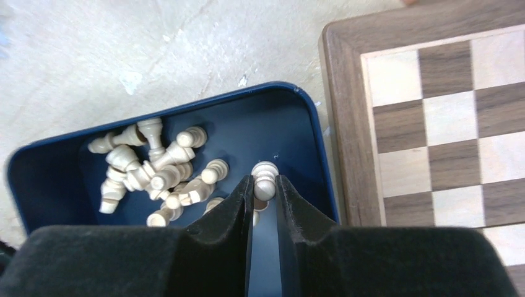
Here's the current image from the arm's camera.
hand lined up w/ the board at pixel (423, 68) to within 4 centimeters?
=> No
Left/right offset of the blue tray at pixel (259, 120) with respect to the end effector, in centimeters?
=> 0.4 left
From the tips of the fingers, how far forward along the approach axis is the blue tray at pixel (259, 120), in centimeters? Leave out the unit.
=> 5.8
From this vantage point, how far off is the board at pixel (423, 68), in centimeters? Leave out the unit.
=> 16.1
